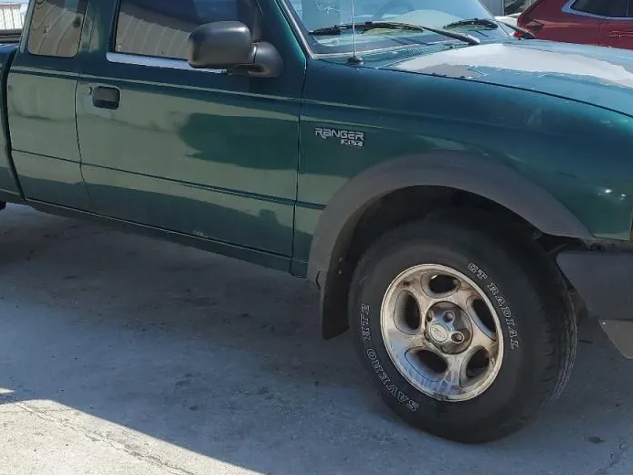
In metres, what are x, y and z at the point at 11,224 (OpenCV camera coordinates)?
(-2.32, -0.10, 6.63)

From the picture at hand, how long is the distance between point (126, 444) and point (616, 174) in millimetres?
1964

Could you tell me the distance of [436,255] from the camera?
3.03m

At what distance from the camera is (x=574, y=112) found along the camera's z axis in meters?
2.77

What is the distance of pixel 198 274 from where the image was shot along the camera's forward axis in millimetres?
5241

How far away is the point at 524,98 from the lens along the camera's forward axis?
287 centimetres

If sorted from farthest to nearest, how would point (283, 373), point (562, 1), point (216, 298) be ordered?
1. point (562, 1)
2. point (216, 298)
3. point (283, 373)

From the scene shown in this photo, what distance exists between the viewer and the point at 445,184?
9.62ft

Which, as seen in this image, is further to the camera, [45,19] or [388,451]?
[45,19]

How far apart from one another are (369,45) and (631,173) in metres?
1.29

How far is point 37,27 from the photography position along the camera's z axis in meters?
4.36

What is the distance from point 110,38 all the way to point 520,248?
2196 millimetres

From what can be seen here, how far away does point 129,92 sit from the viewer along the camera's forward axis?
3.92 m

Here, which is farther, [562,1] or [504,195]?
[562,1]

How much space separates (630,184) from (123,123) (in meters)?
2.29

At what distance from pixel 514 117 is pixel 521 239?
42 centimetres

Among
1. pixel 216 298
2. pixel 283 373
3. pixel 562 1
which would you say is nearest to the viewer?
pixel 283 373

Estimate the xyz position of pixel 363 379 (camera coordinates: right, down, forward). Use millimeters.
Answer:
(203, 605, 3788)

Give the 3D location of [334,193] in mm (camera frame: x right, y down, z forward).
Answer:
(68, -167, 3261)

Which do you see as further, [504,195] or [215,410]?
[215,410]

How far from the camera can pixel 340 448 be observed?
3.20m

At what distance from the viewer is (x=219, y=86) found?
11.7 feet

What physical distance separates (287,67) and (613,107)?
4.04 feet
